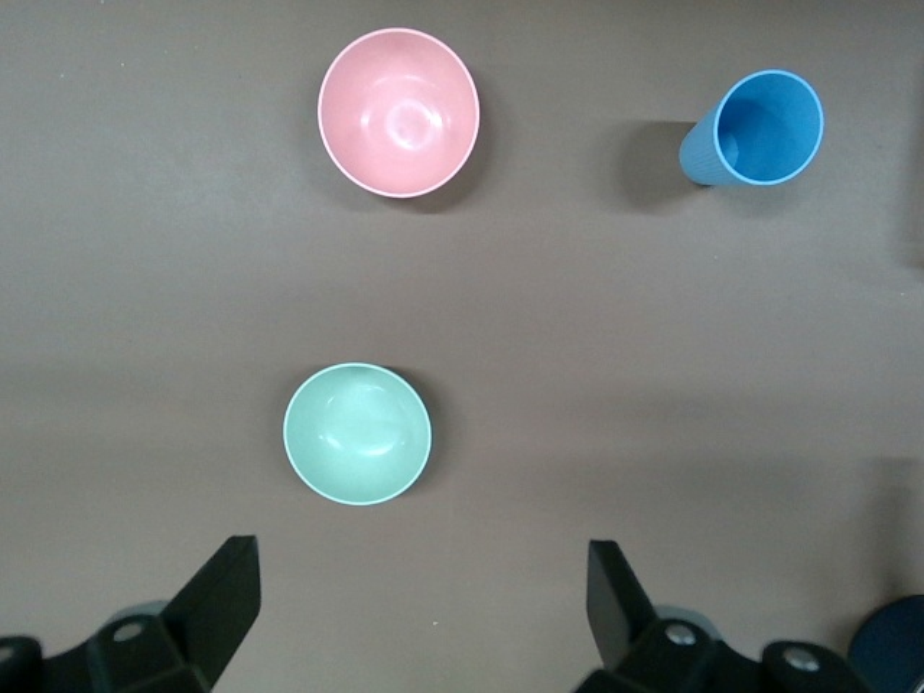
- From this photo, how wide is the green bowl? Measure in centimeters. Just the number.
= 13.7
- What's the distance from my viewpoint to the green bowl? Measure in centimeters. Just the number.
= 56.1
